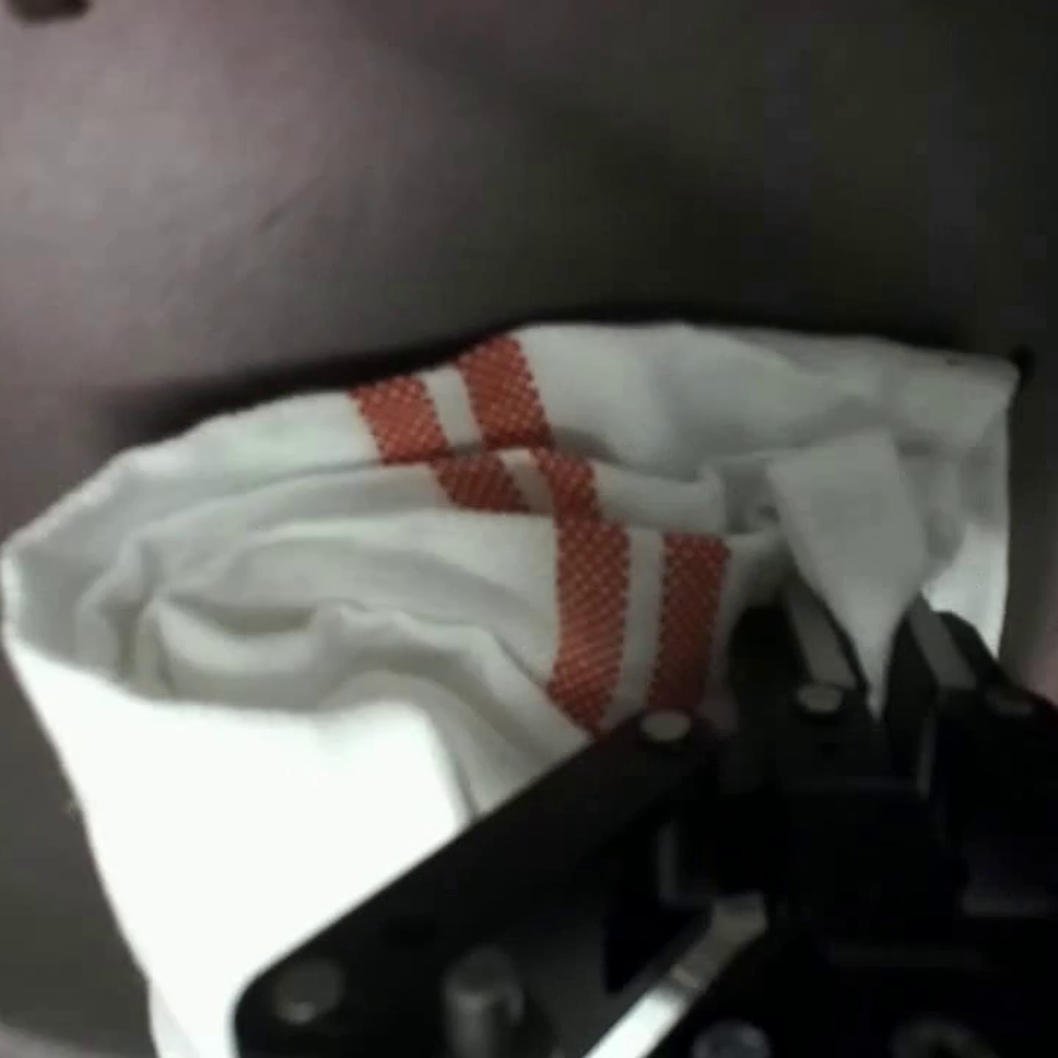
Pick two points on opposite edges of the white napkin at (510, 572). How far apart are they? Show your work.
True size: about 13.7 cm
Edges: (79, 807), (916, 353)
Size in pixels = sqrt((916 - 79)^2 + (807 - 353)^2) = 952 px
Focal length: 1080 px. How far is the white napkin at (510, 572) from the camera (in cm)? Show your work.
Distance from the camera = focal length * true size / size in pixels = 1080 * 13.7 / 952 = 15.5 cm
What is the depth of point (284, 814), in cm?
15.3
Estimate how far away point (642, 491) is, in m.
0.155
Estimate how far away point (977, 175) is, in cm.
15.0
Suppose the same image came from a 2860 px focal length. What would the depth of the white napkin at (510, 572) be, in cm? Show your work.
Distance from the camera = focal length * true size / size in pixels = 2860 * 13.7 / 952 = 41.2 cm
